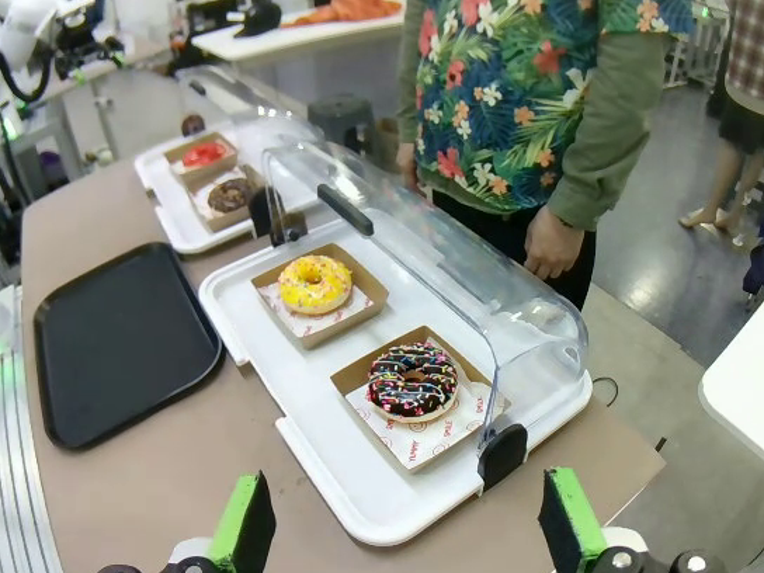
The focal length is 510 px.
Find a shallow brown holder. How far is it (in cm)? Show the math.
Position in the image: (364, 280)
Endpoints: (272, 318), (366, 270)
Span in pixels = √((366 - 272)² + (318 - 270)²) = 106 px
Actual span ≈ 13.4 cm
Depth = focal length × actual span / span in pixels = 510 × 13.4 / 106 = 64.5 cm
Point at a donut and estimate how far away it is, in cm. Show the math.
Position in the image: (412, 388)
Endpoints: (368, 382), (457, 382)
Span in pixels = 457 - 368 = 89 px
Actual span ≈ 9.0 cm
Depth = focal length × actual span / span in pixels = 510 × 9.0 / 89 = 51.6 cm
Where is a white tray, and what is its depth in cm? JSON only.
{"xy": [384, 502], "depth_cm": 45.2}
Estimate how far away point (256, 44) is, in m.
1.692
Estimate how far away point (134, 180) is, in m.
0.917
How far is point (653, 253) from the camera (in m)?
2.108
